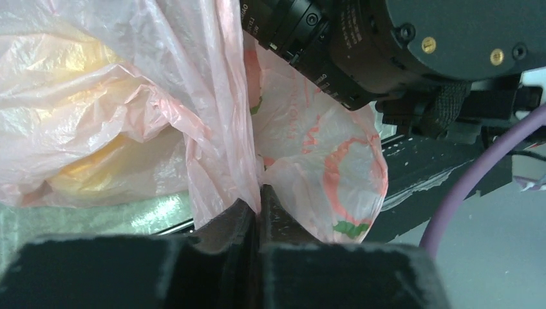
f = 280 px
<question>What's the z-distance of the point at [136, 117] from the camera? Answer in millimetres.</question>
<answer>208 mm.</answer>
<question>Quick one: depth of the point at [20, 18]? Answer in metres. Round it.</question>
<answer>0.19 m.</answer>
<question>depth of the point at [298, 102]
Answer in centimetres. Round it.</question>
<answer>24 cm.</answer>
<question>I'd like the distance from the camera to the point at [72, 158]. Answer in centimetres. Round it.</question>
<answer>20 cm.</answer>
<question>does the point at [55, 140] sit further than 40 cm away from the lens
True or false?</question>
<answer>False.</answer>
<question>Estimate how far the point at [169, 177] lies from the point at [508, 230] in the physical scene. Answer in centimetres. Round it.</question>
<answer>49 cm.</answer>
